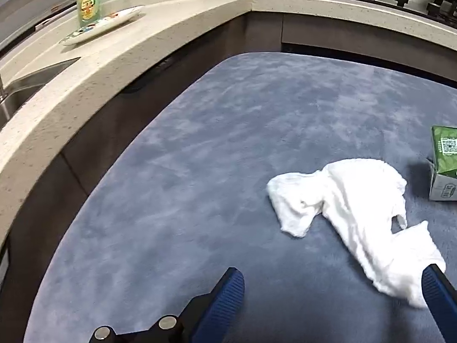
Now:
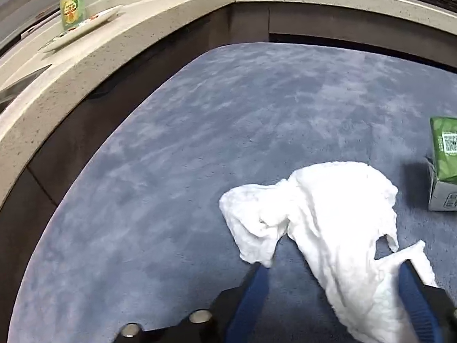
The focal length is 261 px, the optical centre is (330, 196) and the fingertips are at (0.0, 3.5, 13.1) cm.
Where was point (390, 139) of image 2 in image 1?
[398, 143]
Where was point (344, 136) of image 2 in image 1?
[360, 140]
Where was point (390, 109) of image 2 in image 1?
[396, 118]
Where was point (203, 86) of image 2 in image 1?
[233, 90]
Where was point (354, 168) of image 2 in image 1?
[373, 164]
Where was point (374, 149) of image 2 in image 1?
[385, 151]
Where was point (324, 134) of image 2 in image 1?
[344, 137]
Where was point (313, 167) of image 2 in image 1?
[342, 162]
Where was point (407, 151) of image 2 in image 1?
[412, 153]
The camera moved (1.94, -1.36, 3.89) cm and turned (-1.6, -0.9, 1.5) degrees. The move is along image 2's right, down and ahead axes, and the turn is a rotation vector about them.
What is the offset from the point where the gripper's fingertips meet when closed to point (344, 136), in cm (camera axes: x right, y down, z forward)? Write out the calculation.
Same point in image 1: (360, 140)
Lens distortion: small
Corrected for the turn = (360, 140) rotated by (1.6, 0.9, -1.5) degrees = (363, 131)
Parallax in x = 363 − 344 = 19 px
Pixels from centre = 363 − 330 = 33 px
Depth = (focal length × move right − pixels from centre × move ahead) ÷ parallax = (261 × 1.94 − 33 × 3.89) ÷ 19 = (506.34 − 128.37) ÷ 19 = 377.97 ÷ 19 = 19.9 cm
Right of the camera = (x − centre x) × depth ÷ focal length = (344 − 330) × 19.9 ÷ 261 = 1.1 cm
Down from the camera = (y − centre y) × depth ÷ focal length = (136 − 196) × 19.9 ÷ 261 = -4.6 cm
From the fingertips = (right, down, depth) − fingertips = (1.1, -4.6, 19.9) − (0.0, 3.5, 13.1) = (1.1, -8.1, 6.8) cm
Between the fingers? no
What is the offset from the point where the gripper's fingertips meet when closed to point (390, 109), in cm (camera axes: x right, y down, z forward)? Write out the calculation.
Same point in image 1: (396, 118)
Lens distortion: small
Corrected for the turn = (396, 118) rotated by (1.6, 0.9, -1.5) degrees = (399, 108)
Parallax in x = 399 − 390 = 9 px, too small to triangulate
Depth by eye ≈ 22.8 cm
Right of the camera ≈ 5.5 cm
Down from the camera ≈ -8.1 cm
From the fingertips = (right, down, depth) − fingertips = (5.5, -8.1, 22.8) − (0.0, 3.5, 13.1) = (5.5, -11.6, 9.7) cm
Between the fingers? no
